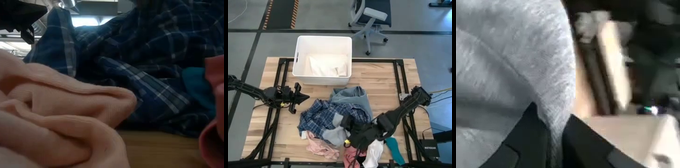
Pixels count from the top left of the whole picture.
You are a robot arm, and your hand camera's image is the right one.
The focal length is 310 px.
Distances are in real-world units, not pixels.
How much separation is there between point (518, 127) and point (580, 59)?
621mm

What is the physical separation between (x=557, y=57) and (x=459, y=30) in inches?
1.57

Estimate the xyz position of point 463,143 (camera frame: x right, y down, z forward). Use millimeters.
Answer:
(-40, 23, 115)

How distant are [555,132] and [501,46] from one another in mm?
40

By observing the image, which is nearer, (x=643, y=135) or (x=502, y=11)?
(x=502, y=11)

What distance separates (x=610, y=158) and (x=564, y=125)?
2.1 centimetres

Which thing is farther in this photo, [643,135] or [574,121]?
[643,135]

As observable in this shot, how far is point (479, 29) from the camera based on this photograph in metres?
0.11

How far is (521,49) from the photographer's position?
0.10m

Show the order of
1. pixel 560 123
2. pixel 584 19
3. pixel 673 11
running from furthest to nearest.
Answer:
pixel 584 19, pixel 673 11, pixel 560 123

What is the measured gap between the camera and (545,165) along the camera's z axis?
7.1 centimetres

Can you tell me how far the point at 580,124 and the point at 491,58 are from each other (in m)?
0.04

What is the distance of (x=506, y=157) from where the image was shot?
0.218 ft

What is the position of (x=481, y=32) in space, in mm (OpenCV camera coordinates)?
(-32, -19, 110)

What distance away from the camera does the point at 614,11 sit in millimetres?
568

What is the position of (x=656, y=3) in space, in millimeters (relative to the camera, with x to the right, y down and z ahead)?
(93, -87, 351)

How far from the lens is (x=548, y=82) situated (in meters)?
0.10

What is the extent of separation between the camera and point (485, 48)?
11.0 centimetres

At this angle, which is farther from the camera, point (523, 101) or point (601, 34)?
point (601, 34)

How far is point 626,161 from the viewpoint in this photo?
0.07 m

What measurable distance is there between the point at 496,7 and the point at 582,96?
24.27 inches

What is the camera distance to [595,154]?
0.07 meters

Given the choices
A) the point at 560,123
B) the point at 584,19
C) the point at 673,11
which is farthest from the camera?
the point at 584,19
